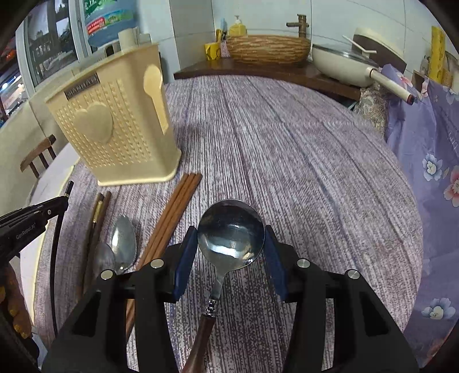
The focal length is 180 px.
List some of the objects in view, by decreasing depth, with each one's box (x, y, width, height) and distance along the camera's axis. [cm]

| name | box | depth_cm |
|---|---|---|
| yellow cup | [205, 42, 16, 19] | 77.8 |
| brown woven basin | [227, 35, 84, 29] | 50.8 |
| white frying pan | [312, 36, 103, 69] | 38.6 |
| brown wooden chopstick | [126, 174, 76, 165] | 16.8 |
| metal spoon | [111, 215, 26, 59] | 13.9 |
| beige plastic utensil holder | [45, 44, 136, 142] | 13.1 |
| metal spoon | [92, 242, 24, 39] | 12.8 |
| metal spoon | [182, 200, 83, 173] | 11.0 |

